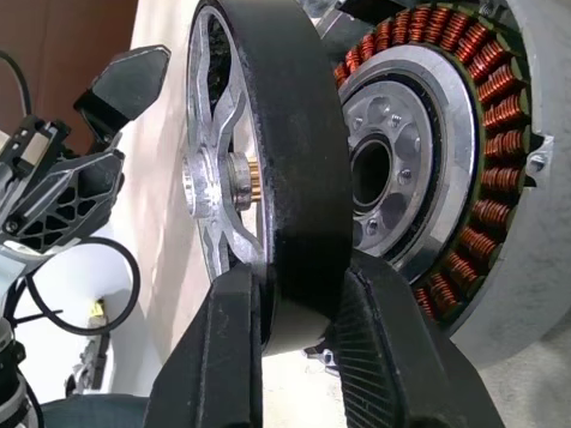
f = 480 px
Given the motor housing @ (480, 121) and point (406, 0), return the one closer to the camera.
The motor housing @ (480, 121).
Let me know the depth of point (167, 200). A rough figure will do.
0.38 metres.
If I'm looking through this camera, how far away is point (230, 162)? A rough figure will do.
0.13 metres.
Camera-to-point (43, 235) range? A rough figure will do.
0.22 metres.
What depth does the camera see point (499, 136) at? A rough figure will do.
0.10 metres.
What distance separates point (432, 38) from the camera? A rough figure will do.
0.12 metres.
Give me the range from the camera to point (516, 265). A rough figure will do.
0.09 metres.
